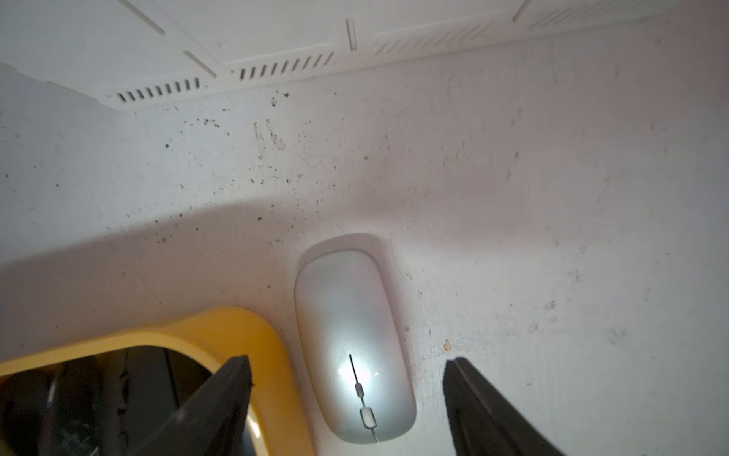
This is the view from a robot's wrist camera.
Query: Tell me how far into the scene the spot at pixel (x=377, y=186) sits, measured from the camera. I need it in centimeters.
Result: 16.1 centimeters
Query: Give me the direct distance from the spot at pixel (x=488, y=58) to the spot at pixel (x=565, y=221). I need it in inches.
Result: 4.0 inches
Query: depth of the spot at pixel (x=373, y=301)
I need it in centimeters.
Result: 15.0 centimeters
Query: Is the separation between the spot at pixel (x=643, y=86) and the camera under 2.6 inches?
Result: no
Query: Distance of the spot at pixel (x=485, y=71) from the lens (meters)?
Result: 0.151 meters
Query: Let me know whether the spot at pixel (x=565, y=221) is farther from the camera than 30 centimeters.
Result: no
